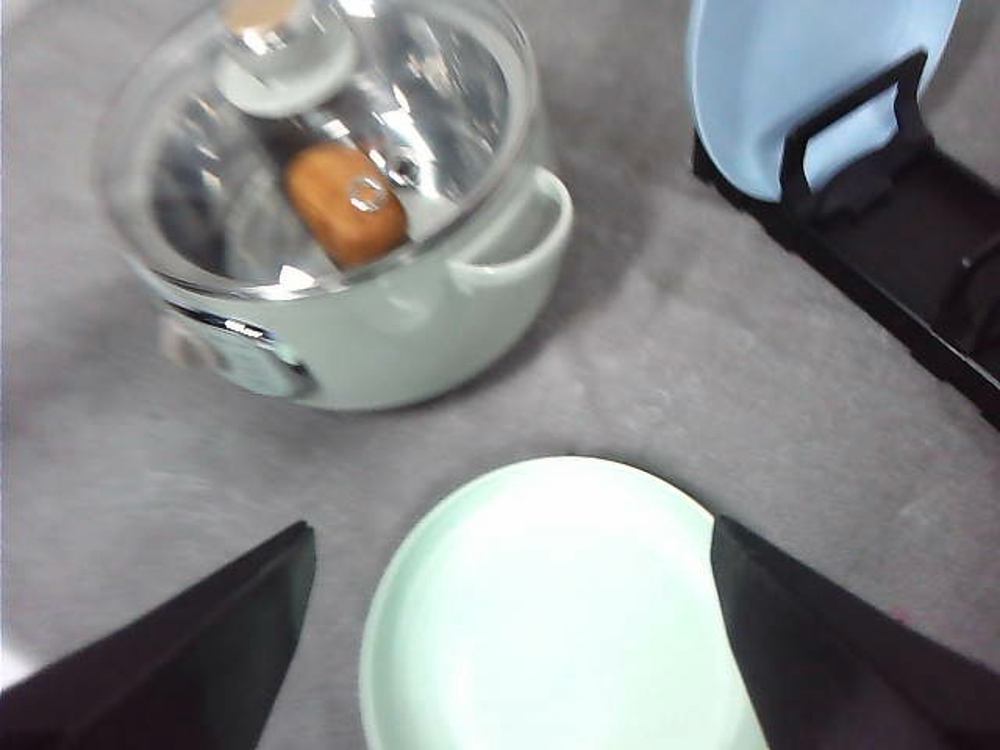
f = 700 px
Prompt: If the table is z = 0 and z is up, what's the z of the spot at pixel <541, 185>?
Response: Its height is 0.117 m.

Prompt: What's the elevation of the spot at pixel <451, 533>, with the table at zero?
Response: Its height is 0.018 m.

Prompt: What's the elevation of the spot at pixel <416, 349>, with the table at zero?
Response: Its height is 0.079 m.

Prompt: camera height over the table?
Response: It's 0.383 m up.

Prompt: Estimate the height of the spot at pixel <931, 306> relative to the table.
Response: Its height is 0.018 m.

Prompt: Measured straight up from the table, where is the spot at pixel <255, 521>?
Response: Its height is 0.000 m.

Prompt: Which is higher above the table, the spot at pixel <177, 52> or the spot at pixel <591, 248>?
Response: It's the spot at pixel <177, 52>.

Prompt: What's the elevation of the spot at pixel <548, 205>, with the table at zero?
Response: It's 0.111 m up.

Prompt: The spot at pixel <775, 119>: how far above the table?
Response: Its height is 0.055 m.

